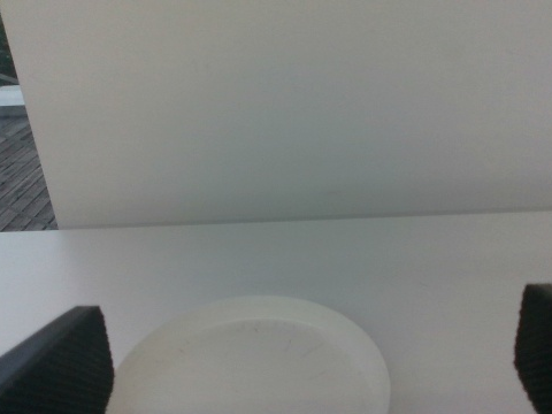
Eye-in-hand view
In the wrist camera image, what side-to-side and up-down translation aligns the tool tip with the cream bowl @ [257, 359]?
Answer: 0.029 meters to the left, 0.174 meters down.
